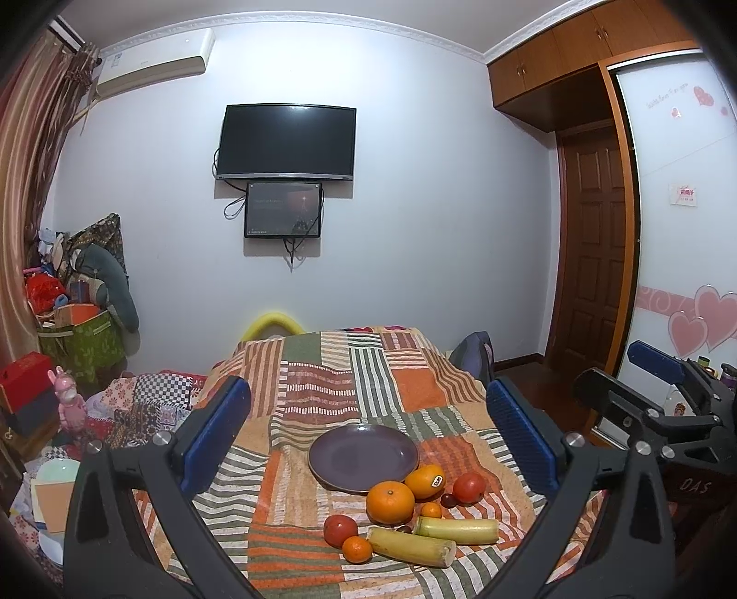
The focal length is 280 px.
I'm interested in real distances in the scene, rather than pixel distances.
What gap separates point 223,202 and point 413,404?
52.21 inches

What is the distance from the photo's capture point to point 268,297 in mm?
1459

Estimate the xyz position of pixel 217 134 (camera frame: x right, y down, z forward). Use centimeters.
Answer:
(-82.8, -88.6, 119.6)

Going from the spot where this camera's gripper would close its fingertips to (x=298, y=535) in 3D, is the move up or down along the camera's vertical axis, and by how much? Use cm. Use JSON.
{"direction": "down", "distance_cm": 27.7}

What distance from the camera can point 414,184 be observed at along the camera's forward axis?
157.1cm

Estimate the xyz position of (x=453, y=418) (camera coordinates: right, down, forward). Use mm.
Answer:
(184, 267, 566)

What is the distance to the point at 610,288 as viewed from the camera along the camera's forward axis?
1.456 m

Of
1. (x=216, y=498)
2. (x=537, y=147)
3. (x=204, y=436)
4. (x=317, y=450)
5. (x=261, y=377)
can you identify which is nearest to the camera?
(x=204, y=436)

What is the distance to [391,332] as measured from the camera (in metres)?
0.966

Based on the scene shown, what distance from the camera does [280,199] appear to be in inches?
51.44

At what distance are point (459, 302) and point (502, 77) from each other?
1715 millimetres

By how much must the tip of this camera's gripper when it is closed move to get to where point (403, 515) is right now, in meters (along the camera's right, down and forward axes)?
(0.046, 0.255, 0.161)

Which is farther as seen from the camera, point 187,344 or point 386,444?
point 187,344

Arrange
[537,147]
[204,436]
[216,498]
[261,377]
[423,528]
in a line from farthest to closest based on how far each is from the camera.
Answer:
[537,147] → [261,377] → [216,498] → [423,528] → [204,436]

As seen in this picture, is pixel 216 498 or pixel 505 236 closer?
pixel 216 498

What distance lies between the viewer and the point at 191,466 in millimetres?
61

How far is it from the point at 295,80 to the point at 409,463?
1.812 metres

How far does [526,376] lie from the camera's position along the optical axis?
1.942 metres

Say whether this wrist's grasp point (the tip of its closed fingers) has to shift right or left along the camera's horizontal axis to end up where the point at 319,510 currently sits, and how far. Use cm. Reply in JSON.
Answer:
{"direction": "left", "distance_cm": 7.1}

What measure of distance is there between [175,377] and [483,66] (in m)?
2.694

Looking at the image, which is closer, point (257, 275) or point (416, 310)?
point (257, 275)

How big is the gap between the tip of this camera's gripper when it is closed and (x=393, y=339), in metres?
0.801

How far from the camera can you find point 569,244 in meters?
1.811

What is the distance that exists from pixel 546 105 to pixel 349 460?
2.269m

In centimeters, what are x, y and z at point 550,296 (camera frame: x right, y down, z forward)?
(152.1, 0.0, 203.3)

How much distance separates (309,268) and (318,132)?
744 mm

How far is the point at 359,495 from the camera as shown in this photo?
352mm
